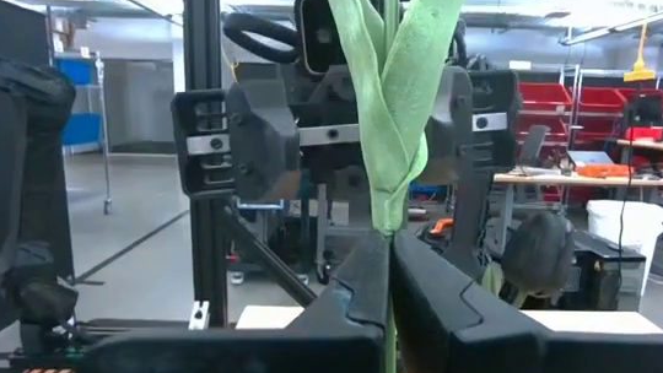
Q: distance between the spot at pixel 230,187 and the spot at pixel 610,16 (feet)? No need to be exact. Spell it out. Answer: seventeen feet
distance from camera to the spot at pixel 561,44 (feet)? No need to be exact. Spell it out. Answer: fourteen feet
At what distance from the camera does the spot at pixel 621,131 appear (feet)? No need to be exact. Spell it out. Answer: twelve feet
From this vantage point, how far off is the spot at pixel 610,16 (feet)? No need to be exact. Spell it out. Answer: thirteen feet
